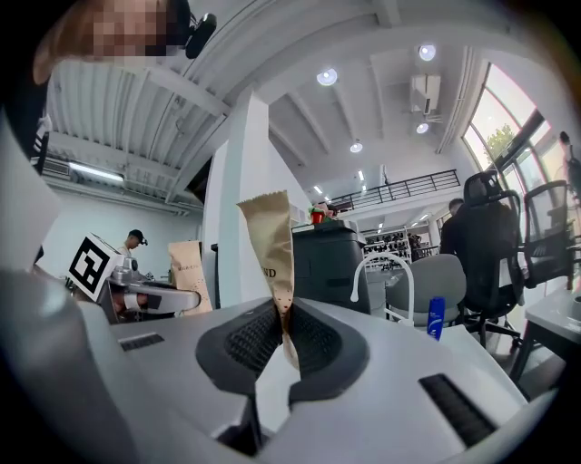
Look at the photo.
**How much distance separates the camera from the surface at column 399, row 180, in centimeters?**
472.3 cm

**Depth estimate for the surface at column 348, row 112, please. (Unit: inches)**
146.5 in

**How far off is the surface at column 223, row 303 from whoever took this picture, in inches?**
25.9 in

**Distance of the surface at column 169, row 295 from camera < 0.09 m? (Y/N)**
N

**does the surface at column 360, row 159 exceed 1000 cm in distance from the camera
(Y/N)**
N

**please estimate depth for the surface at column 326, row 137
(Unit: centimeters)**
495.6 cm

